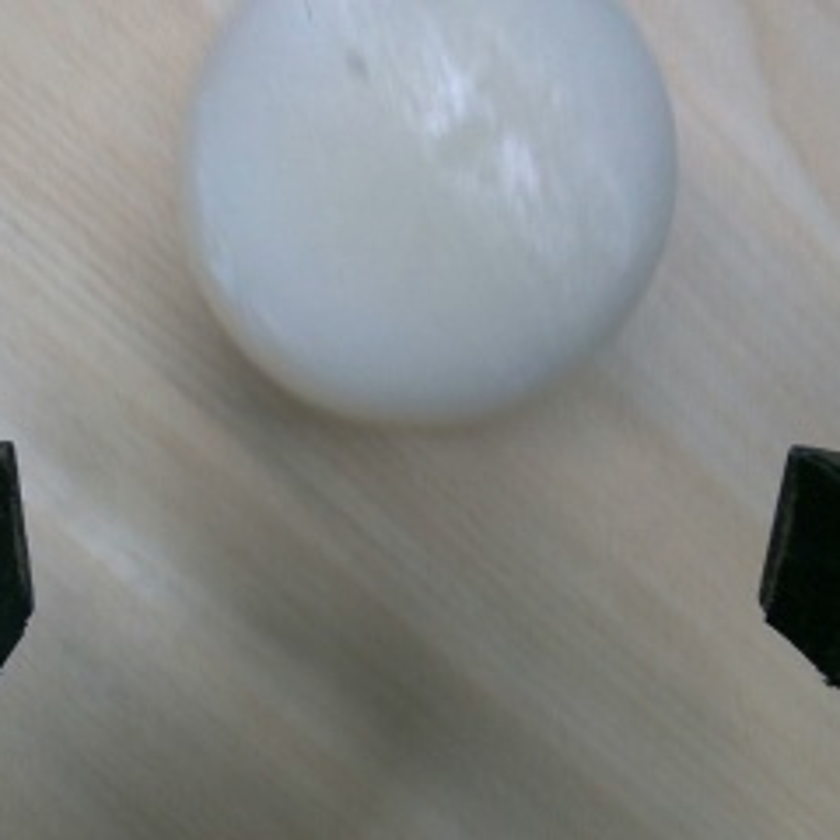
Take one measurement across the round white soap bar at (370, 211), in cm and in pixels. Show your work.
Real size ≈ 6.2 cm
Opposite edges: (187, 211), (670, 211)
Size in pixels = 670 − 187 = 483 px
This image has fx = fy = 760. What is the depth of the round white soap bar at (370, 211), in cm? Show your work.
Depth = focal length × real size / size in pixels = 760 × 6.2 / 483 = 9.8 cm
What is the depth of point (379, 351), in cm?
9.3
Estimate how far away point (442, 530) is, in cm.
13.1
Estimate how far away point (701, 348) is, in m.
0.13
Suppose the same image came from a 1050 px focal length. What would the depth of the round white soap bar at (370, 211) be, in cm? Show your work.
Depth = focal length × real size / size in pixels = 1050 × 6.2 / 483 = 13.5 cm
